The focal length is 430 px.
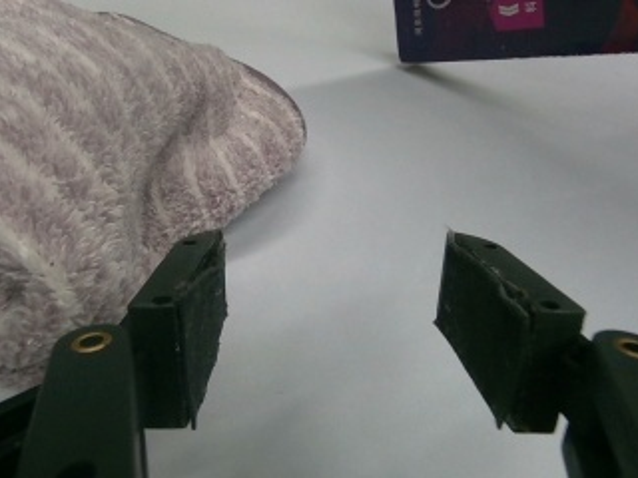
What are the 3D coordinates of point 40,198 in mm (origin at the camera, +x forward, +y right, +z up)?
(93, -63, 9)

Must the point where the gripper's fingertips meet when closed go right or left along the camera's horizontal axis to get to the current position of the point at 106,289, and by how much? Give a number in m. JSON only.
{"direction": "left", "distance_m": 0.051}

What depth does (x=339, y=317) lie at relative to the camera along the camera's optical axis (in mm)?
160

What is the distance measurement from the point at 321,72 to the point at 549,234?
16.3 cm

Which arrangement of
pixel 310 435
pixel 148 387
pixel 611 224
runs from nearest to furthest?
pixel 148 387 < pixel 310 435 < pixel 611 224

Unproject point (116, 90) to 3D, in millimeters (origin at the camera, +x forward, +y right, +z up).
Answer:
(125, -60, 44)

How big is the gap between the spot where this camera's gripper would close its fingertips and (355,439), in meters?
0.058

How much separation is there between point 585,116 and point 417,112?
12.0 centimetres

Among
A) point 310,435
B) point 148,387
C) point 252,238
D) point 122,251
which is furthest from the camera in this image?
point 252,238

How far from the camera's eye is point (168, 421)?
7.2 centimetres

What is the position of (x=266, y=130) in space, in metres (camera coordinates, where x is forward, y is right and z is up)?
(0.179, -0.022, 0.045)

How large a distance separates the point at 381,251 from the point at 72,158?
12.2 cm

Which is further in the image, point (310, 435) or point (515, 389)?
point (310, 435)

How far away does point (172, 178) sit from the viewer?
15.6 centimetres

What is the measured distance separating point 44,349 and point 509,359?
91 mm

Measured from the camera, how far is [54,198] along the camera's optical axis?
0.314ft

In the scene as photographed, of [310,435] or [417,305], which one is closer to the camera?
[310,435]

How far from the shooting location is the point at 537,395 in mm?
74

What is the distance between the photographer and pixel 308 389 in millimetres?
141

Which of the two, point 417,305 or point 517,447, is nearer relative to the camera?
point 517,447

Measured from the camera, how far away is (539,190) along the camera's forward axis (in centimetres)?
23.2

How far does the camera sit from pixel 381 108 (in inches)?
10.22

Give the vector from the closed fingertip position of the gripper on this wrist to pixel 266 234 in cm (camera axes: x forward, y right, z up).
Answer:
(6.7, -2.5, 1.0)

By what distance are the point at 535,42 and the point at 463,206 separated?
4.25 inches

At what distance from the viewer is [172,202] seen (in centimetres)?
15.5

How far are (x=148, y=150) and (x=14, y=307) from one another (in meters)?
0.066

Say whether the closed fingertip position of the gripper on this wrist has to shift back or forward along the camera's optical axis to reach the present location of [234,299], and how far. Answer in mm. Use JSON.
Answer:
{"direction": "forward", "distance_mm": 44}
